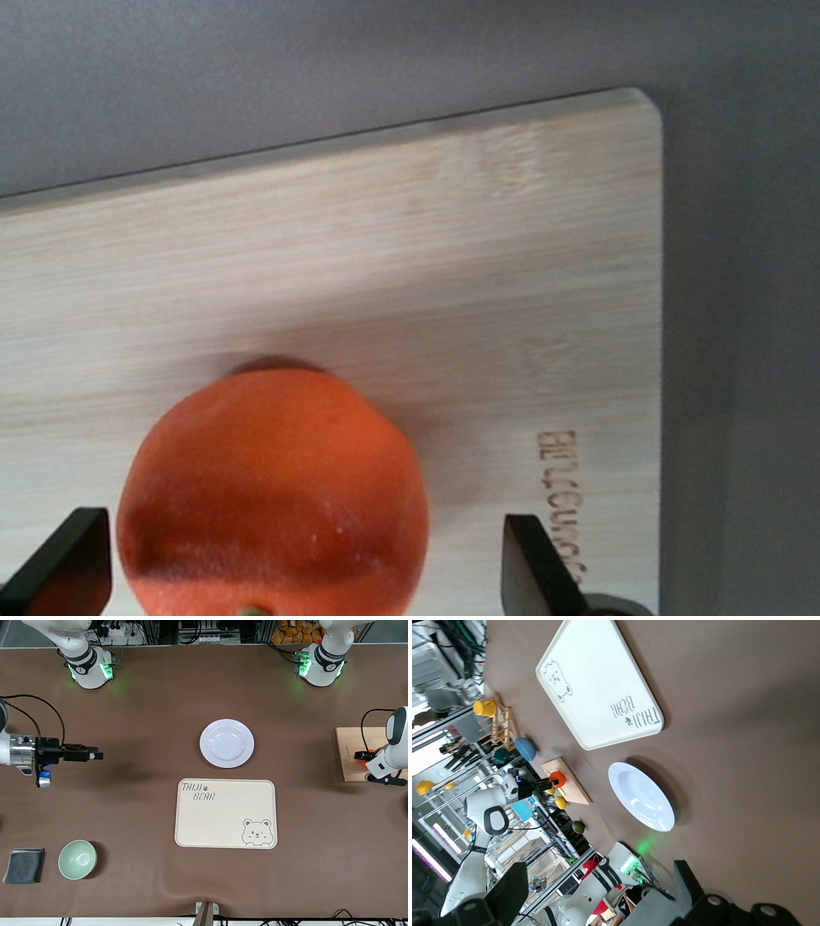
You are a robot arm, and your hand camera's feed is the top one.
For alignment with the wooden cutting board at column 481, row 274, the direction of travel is right.
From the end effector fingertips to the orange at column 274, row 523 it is 0.034 m.
